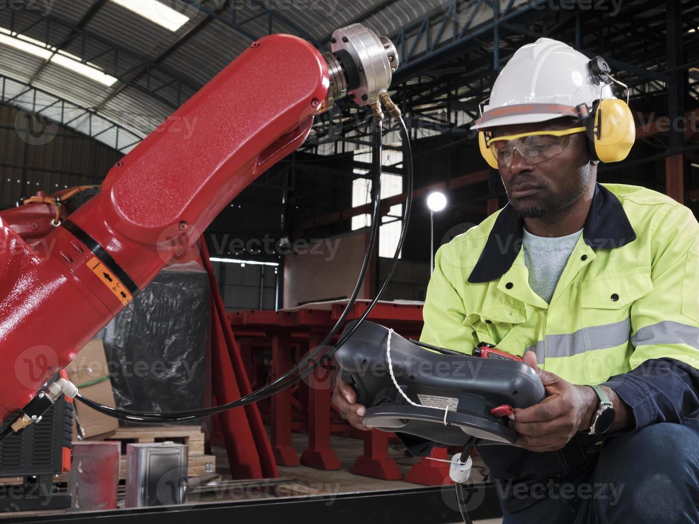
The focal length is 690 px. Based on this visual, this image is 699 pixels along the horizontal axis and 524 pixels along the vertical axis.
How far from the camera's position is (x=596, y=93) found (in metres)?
1.80

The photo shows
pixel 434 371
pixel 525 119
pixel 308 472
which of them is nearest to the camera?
pixel 434 371

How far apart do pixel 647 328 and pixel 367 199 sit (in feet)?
61.4

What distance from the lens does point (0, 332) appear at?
112 cm

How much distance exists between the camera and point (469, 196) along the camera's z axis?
1865cm

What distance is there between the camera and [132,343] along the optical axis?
5.35 metres

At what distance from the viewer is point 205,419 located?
599cm

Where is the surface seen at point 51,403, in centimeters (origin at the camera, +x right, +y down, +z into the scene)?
(-53, 25, 124)

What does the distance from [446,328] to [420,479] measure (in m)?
4.26

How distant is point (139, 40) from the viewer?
1567cm

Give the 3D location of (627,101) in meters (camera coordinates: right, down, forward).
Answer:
(0.76, -0.44, 1.90)

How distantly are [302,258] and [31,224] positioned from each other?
1957 cm

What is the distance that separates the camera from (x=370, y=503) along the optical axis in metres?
3.64

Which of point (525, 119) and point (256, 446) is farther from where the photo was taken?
point (256, 446)

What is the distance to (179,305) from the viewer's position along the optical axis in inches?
217

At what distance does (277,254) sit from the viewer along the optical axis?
22.6m

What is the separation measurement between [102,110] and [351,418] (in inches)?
793

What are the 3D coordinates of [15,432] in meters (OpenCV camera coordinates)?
(-0.60, 0.31, 1.26)

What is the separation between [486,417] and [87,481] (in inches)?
143

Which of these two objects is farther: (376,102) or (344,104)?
(344,104)

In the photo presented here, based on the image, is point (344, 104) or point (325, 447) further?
point (344, 104)

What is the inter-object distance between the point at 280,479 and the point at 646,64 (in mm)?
12793

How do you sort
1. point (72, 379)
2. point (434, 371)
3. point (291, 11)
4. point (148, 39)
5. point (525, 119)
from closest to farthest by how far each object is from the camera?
1. point (434, 371)
2. point (525, 119)
3. point (72, 379)
4. point (291, 11)
5. point (148, 39)
